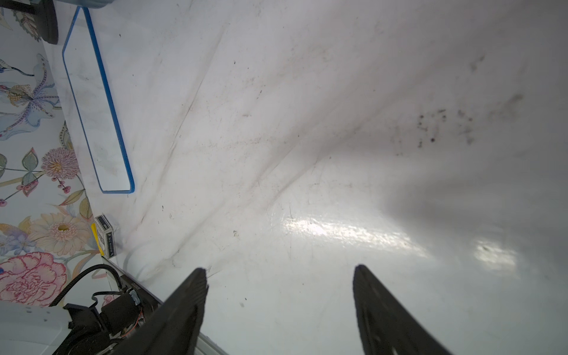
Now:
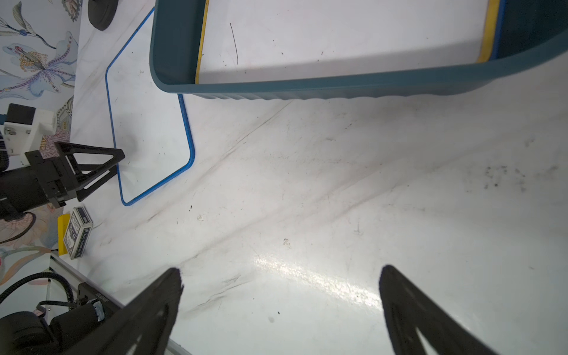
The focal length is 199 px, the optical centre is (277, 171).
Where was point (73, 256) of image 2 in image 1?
[108, 256]
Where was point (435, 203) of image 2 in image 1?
[362, 176]
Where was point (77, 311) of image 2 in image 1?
[119, 300]
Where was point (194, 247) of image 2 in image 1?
[175, 243]
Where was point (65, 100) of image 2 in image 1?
[61, 123]
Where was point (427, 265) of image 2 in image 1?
[362, 249]
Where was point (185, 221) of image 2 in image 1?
[162, 220]
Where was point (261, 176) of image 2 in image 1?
[201, 169]
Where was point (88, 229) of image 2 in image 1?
[110, 233]
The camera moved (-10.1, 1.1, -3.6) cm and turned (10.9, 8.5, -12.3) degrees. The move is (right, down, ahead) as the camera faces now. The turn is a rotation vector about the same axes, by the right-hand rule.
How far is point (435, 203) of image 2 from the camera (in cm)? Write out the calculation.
Same point in image 1: (362, 176)
Lens distortion: small
Without the rotation = (362, 176) rotated by (-10.9, -8.5, 12.3) degrees = (324, 228)
Shift in x = 324 - 435 = -111 px
Pixels from centre = 324 - 277 = 47 px
Depth = (focal length * move right - pixels from centre * move ahead) / shift = (199 * (-10.1) - 47 * (-3.6)) / (-111) = (-2009.9 - (-169.2)) / (-111) = -1840.7 / (-111) = 16.6 cm
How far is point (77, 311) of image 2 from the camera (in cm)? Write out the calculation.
Same point in image 1: (119, 300)
Lens distortion: small, but non-square pixels can throw off triangulation
Estimated depth: about 36.7 cm
